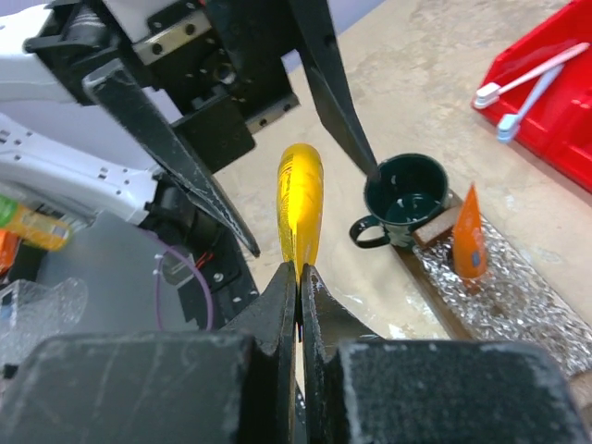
Compared with pixel 376,199, is pixel 434,425 closer to the camera?
Answer:
yes
What is the distance between the camera and pixel 196,398? Answer in millimeters.
Answer:
31
What is the distance between pixel 287,139 and pixel 143,64, measured point to point? Answer in millimeters.
Answer:
479
